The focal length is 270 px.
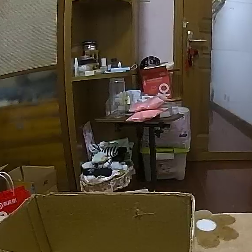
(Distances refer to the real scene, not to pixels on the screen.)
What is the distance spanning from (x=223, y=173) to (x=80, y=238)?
5.210 ft

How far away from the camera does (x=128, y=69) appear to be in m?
1.515

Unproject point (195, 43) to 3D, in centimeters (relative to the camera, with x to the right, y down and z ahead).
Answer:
(45.8, -60.3, 183.5)

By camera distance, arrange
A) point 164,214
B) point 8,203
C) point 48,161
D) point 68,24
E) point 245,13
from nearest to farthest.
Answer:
point 164,214 < point 8,203 < point 68,24 < point 48,161 < point 245,13

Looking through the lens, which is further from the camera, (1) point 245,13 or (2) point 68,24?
(1) point 245,13

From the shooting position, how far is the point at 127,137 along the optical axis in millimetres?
1666

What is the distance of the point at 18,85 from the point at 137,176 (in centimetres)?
92.7

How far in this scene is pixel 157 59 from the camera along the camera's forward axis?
5.820 feet

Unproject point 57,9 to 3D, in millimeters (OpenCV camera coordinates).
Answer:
(-382, -621, 1309)

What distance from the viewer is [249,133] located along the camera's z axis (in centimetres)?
196.0

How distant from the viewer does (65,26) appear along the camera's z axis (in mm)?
1316

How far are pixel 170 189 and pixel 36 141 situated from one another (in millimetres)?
858

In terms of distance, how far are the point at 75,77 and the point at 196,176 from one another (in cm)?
102.2

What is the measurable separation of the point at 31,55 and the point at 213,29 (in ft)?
4.133

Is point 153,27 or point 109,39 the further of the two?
point 153,27

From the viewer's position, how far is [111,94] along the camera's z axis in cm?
135.8

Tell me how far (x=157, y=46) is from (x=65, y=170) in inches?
41.09

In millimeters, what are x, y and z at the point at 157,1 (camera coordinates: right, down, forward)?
(174, -909, 1810)

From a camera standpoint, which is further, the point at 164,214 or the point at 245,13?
the point at 245,13

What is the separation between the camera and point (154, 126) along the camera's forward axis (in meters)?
1.346

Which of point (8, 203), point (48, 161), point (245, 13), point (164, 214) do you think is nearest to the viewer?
point (164, 214)

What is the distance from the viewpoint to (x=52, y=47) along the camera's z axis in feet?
4.439

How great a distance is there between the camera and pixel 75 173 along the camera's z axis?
145.6 centimetres
